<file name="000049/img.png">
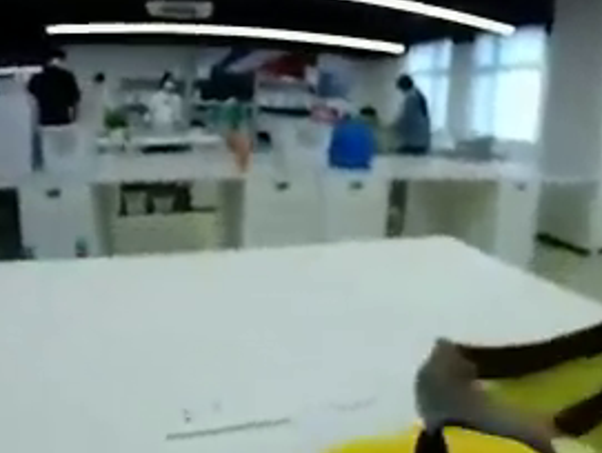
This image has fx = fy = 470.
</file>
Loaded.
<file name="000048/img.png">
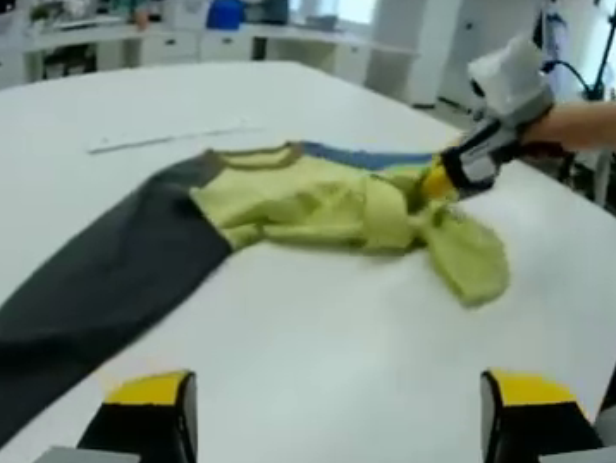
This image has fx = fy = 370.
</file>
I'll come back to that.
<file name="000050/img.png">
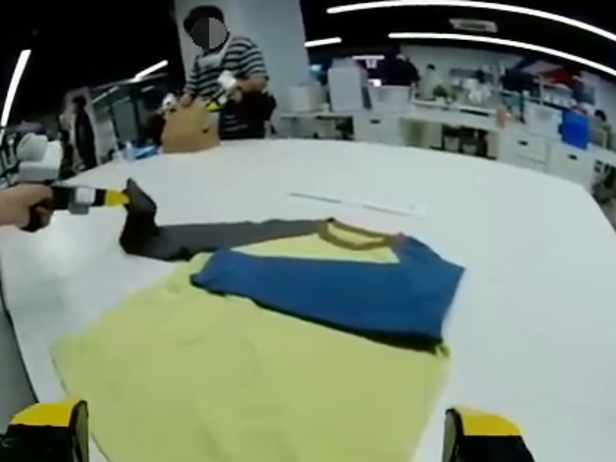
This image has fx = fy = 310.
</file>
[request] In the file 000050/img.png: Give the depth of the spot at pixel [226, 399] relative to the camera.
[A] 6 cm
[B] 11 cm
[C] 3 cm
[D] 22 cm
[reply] D
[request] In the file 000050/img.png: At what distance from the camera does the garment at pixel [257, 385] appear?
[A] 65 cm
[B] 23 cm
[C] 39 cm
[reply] B
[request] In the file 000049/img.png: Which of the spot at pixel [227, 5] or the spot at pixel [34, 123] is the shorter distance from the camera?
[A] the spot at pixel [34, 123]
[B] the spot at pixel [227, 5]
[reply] A
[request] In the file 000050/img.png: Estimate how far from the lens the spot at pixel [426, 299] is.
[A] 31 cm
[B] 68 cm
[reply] A
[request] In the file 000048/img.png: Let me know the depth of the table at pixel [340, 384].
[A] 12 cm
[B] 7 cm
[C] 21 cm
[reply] C
